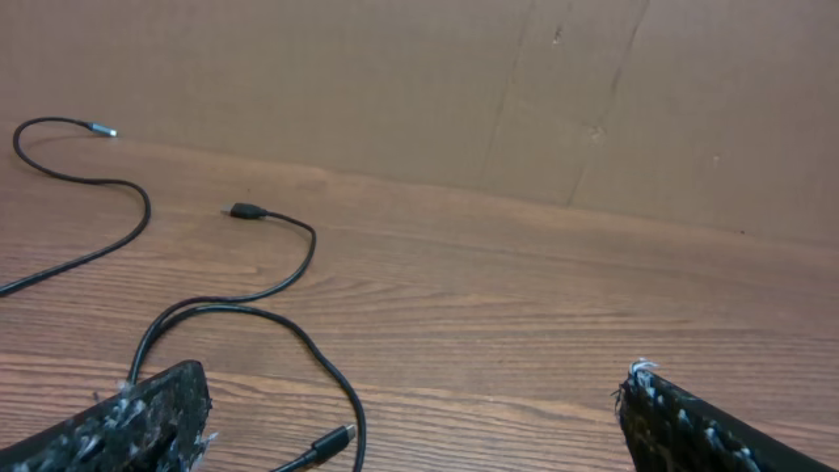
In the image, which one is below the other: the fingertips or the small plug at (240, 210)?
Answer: The fingertips.
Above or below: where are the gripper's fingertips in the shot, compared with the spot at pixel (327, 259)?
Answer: Below.
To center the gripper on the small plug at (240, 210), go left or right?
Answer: Left.
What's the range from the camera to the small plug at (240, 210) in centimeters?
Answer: 45.5 cm.
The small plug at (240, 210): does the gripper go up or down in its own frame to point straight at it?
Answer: Down.
